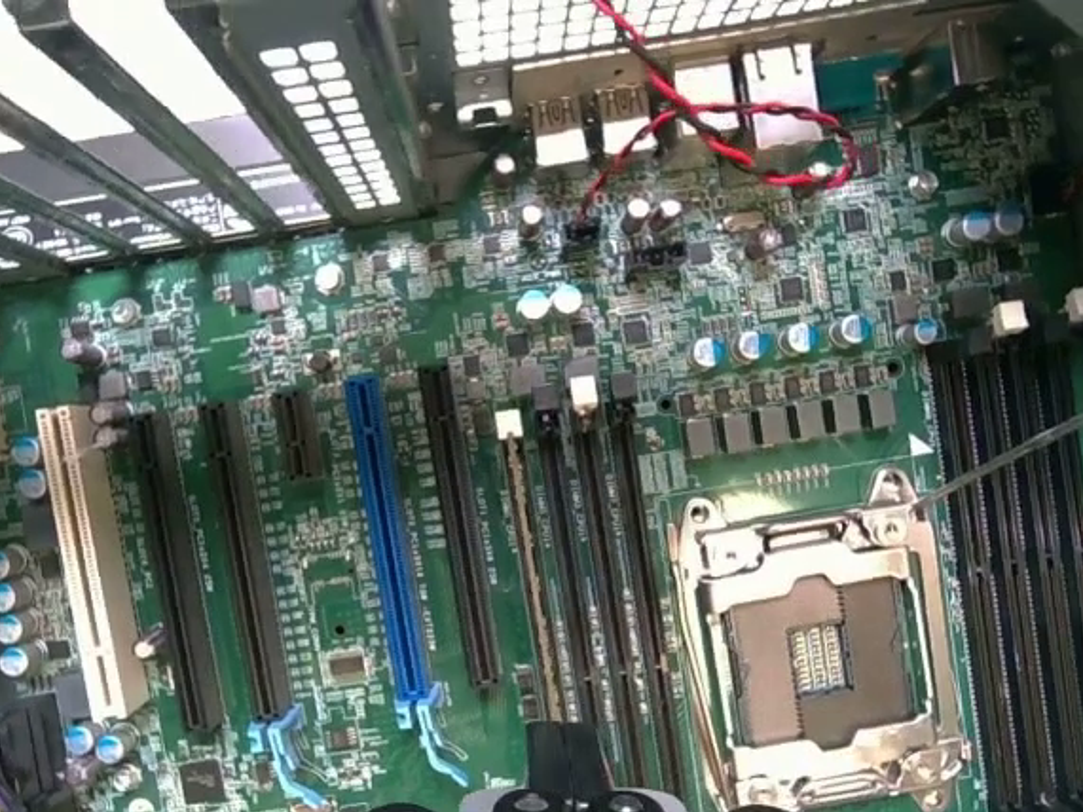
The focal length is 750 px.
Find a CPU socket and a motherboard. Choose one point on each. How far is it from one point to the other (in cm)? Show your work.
CPU socket: at (814, 617), depth ≈ 21.6 cm
Motherboard: at (346, 507), depth ≈ 21.7 cm
Offset across the image ≈ 14.0 cm
Depth offset = 21.7 − 21.6 = 0.1 cm
Distance = √(offset across the image² + depth offset²) = √(14.0² + 0.1²) = 14.0 cm
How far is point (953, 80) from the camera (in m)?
0.189
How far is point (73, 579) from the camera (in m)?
0.201
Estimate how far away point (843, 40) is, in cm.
18.9
